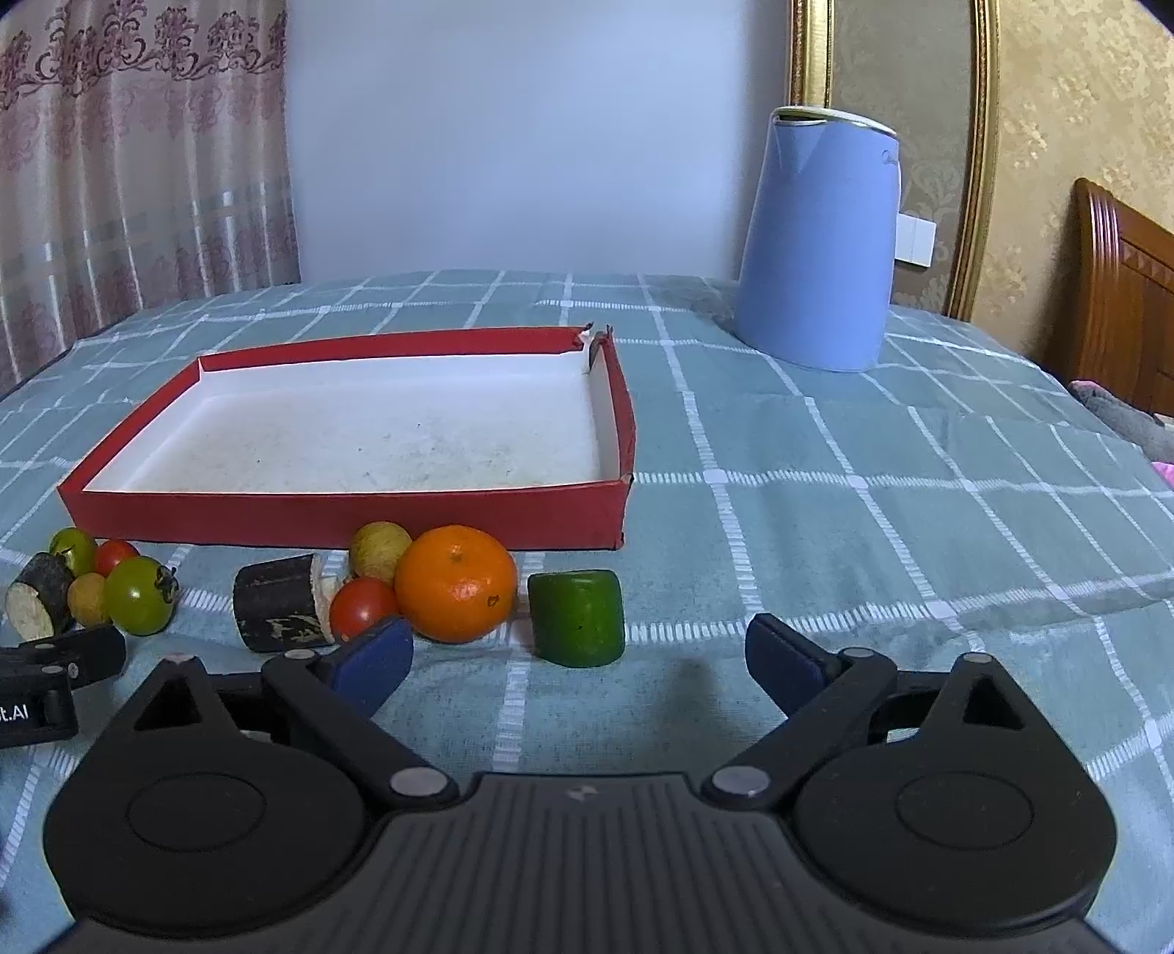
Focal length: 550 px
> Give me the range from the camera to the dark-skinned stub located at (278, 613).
168 mm
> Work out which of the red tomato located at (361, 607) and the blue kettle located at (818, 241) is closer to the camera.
the red tomato
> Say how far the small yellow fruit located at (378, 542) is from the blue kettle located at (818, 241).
403 mm
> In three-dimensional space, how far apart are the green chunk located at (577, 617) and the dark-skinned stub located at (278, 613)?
105 mm
